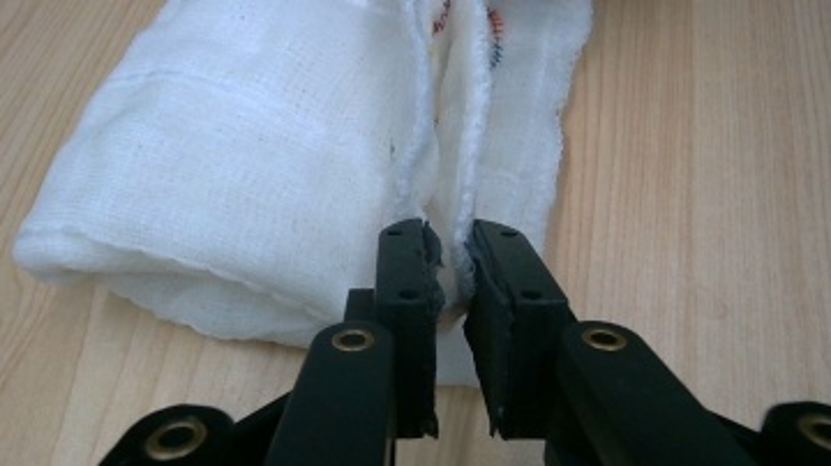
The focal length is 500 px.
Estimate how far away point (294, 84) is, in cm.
13.3
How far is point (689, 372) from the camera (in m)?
0.122
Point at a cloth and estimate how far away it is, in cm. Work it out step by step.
Pixel: (296, 121)
Edge pixels: (49, 173), (555, 173)
Span in pixels = 555 − 49 = 506 px
True span ≈ 13.3 cm
Distance = focal length × true span / span in pixels = 500 × 13.3 / 506 = 13.1 cm
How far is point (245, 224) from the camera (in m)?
0.116
